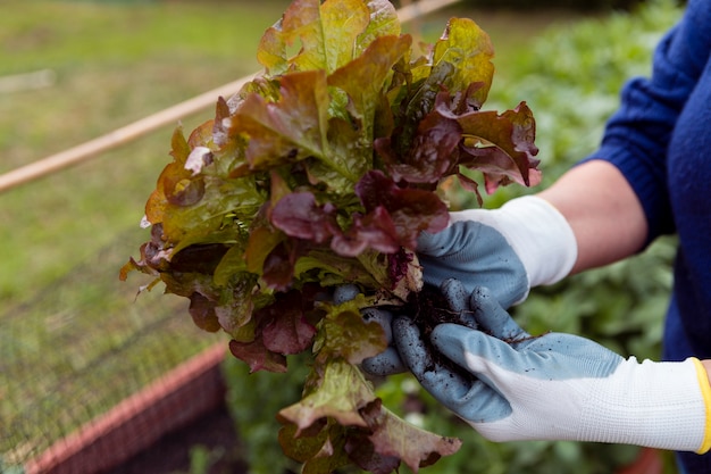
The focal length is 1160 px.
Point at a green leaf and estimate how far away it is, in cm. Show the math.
Location: (333, 398)
Edge pixels: (282, 422), (367, 382)
Apparent span = sqrt((367 - 282)^2 + (422 - 382)^2) = 94 px
Real span: about 8.2 cm
Depth = focal length * real span / apparent span = 1160 * 8.2 / 94 = 101.2 cm
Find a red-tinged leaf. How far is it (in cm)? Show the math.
Location: (285, 122)
Edge pixels: (247, 157), (325, 85)
Apparent span = sqrt((325 - 247)^2 + (157 - 85)^2) = 106 px
Real span: about 8.9 cm
Depth = focal length * real span / apparent span = 1160 * 8.9 / 106 = 97.4 cm
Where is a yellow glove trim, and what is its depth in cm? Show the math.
Location: (707, 404)
Edge pixels: (700, 360), (708, 450)
Apparent span = sqrt((708 - 700)^2 + (450 - 360)^2) = 90 px
Real span: about 8.4 cm
Depth = focal length * real span / apparent span = 1160 * 8.4 / 90 = 108.3 cm
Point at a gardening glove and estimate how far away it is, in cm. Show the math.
Location: (501, 249)
Edge pixels: (418, 257), (576, 242)
Apparent span = sqrt((576 - 418)^2 + (257 - 242)^2) = 159 px
Real span: about 16.8 cm
Depth = focal length * real span / apparent span = 1160 * 16.8 / 159 = 122.6 cm
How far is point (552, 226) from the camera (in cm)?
125.8
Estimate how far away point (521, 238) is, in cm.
123.8
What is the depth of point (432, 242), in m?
1.15
